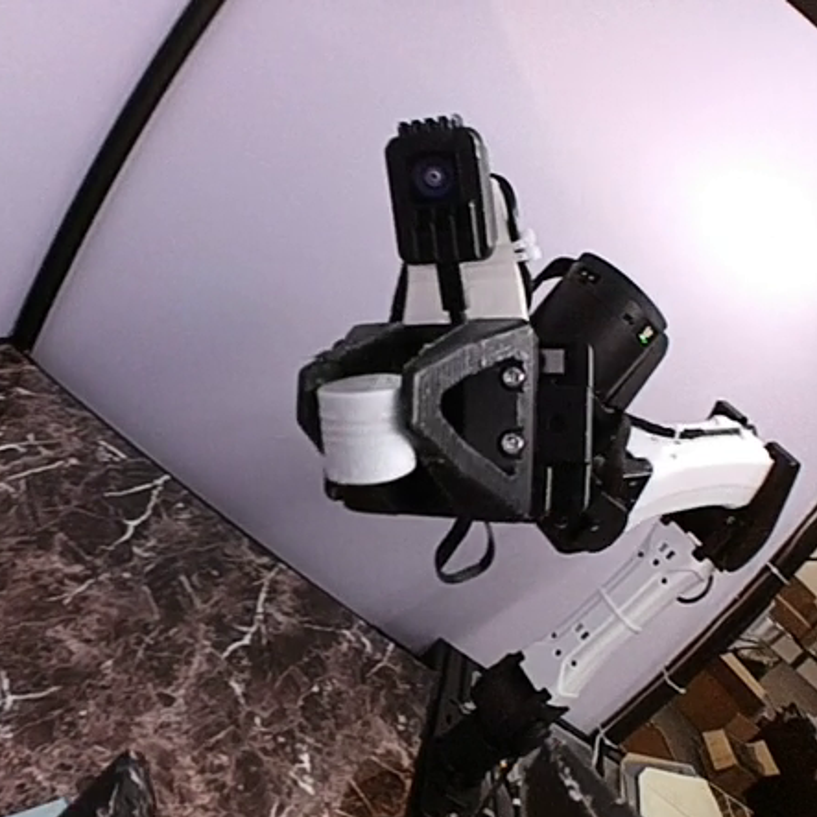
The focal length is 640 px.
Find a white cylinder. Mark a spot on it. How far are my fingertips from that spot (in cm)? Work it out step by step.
Where the fingertips would meet: at (344, 781), depth ≈ 9.2 cm
White cylinder: at (364, 432), depth ≈ 15.3 cm
Forward = object depth − fingertip depth = 15.3 − 9.2 = 6.1 cm
Right of the fingertips ≈ 0.6 cm
Down from the fingertips ≈ -5.7 cm
Total distance = √(forward² + right² + down²) = √(6.1² + 0.6² + (-5.7)²) = 8.4 cm
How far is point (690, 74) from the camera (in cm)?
55.9
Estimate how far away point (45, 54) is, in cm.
53.7
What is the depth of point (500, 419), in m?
0.195
